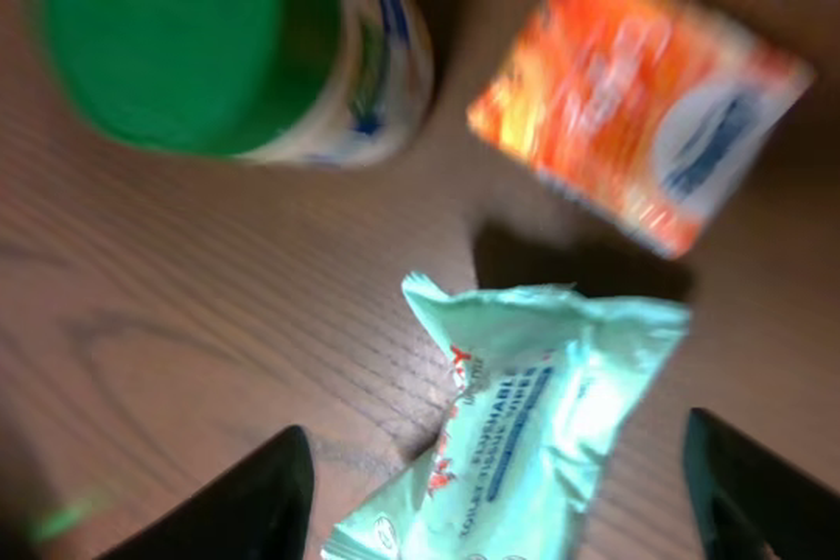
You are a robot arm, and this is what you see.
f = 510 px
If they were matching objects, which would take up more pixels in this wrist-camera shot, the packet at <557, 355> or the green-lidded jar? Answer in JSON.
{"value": "the green-lidded jar"}
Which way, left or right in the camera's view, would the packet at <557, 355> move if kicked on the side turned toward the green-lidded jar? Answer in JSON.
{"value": "right"}
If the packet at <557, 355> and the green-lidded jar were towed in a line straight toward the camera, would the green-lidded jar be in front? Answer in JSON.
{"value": "yes"}
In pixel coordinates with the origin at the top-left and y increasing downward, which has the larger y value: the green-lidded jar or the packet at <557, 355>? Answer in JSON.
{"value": "the packet"}
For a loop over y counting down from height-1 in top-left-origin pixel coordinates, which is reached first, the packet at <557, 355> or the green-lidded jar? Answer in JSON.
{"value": "the packet"}
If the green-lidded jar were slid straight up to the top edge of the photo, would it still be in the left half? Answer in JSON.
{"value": "yes"}
